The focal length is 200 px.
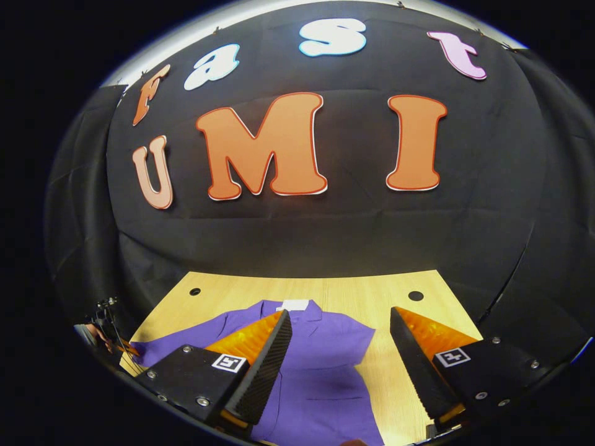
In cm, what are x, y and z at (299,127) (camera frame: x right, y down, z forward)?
(-0.5, -25.3, 42.2)

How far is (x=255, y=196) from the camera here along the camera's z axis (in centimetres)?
54.3

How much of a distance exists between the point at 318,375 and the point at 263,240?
0.474 meters

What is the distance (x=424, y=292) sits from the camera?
0.550 meters

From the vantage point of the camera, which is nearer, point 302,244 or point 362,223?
point 362,223

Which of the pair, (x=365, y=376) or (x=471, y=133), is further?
(x=471, y=133)

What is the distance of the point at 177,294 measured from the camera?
667 millimetres

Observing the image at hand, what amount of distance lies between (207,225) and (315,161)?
0.428 meters

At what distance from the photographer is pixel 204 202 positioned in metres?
0.580

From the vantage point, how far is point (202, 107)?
42.3 centimetres

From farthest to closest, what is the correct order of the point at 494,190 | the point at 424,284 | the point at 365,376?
1. the point at 424,284
2. the point at 494,190
3. the point at 365,376

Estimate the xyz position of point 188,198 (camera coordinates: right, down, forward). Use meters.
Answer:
(-0.364, -0.092, 0.583)

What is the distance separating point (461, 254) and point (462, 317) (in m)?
0.286

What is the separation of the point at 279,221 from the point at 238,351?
503mm

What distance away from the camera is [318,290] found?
66.7 cm

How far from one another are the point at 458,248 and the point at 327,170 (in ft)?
1.858

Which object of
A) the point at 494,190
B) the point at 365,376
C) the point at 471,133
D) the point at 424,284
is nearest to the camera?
the point at 365,376

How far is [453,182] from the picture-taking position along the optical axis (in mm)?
428

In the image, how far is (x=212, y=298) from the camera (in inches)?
25.70

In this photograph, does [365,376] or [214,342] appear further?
[214,342]

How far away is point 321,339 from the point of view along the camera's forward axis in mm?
443

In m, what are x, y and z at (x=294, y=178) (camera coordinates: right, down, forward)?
(-0.011, -0.127, 0.495)

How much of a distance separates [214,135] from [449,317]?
89.6 cm
